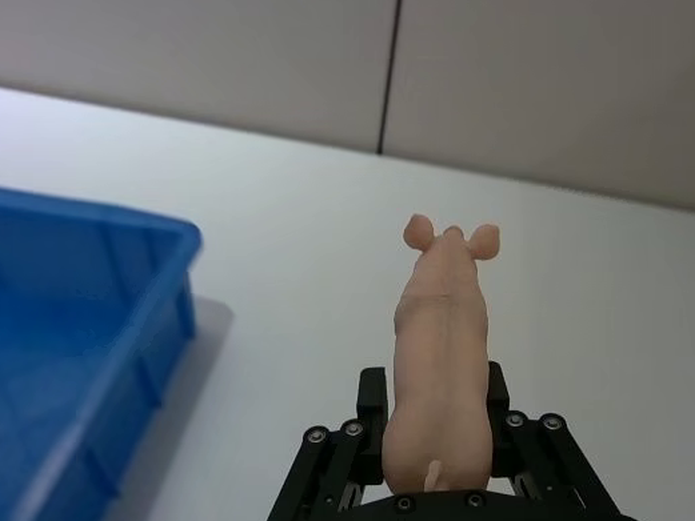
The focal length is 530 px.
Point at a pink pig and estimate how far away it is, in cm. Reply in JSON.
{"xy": [436, 444], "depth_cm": 13.9}
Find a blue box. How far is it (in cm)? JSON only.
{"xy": [92, 317], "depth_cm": 30.9}
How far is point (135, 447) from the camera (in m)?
0.261
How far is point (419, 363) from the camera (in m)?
0.151
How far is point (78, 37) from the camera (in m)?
0.458
